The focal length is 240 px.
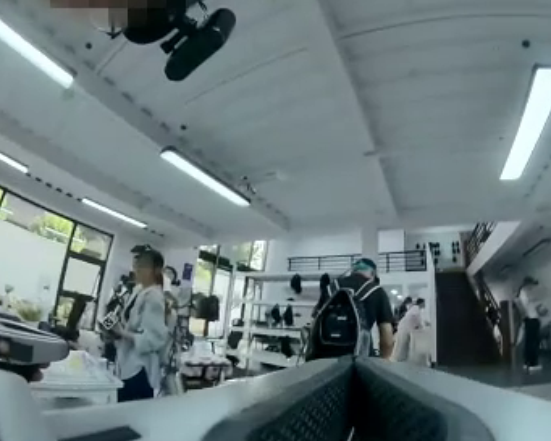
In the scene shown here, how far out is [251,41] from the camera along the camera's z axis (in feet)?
5.06

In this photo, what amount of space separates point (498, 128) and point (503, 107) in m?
0.26

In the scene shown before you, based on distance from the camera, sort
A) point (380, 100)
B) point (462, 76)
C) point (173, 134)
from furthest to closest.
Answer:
point (173, 134), point (380, 100), point (462, 76)

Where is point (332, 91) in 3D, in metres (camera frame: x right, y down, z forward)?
(0.393, -1.027, 1.785)

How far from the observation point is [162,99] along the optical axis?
7.092 ft

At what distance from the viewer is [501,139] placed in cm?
159.2

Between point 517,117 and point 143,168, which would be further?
point 143,168

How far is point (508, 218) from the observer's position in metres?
2.34

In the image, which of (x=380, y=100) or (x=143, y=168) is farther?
(x=143, y=168)

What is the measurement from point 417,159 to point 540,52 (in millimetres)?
1517

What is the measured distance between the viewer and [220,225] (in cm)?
495.1

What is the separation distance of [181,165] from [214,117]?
0.55m

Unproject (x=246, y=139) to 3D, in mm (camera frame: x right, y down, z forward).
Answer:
(-315, -818, 2530)

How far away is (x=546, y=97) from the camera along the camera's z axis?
770 mm

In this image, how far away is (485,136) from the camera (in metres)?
1.65

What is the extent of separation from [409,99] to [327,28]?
2.980ft

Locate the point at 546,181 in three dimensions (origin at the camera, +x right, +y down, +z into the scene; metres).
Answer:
(3.076, -0.555, 1.689)

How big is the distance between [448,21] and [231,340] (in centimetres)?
441.6

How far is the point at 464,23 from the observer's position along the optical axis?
964 millimetres

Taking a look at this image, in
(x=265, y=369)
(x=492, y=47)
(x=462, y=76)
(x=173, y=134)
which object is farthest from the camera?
(x=265, y=369)

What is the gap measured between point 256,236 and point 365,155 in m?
3.09

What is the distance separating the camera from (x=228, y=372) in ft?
8.92

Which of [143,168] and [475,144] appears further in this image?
[143,168]
